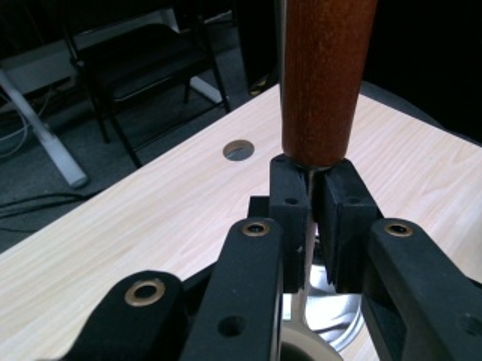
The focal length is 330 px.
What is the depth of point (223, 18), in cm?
224.1
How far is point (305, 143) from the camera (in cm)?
9.2
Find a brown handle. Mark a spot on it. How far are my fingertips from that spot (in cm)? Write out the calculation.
Where the fingertips would meet: at (315, 186), depth ≈ 11.2 cm
Brown handle: at (327, 26), depth ≈ 7.3 cm
Forward = object depth − fingertip depth = 7.3 − 11.2 = -3.9 cm
Right of the fingertips ≈ -0.1 cm
Down from the fingertips ≈ -3.7 cm
Straight-line distance = √(forward² + right² + down²) = √((-3.9)² + (-0.1)² + (-3.7)²) = 5.4 cm
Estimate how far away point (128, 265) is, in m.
0.39
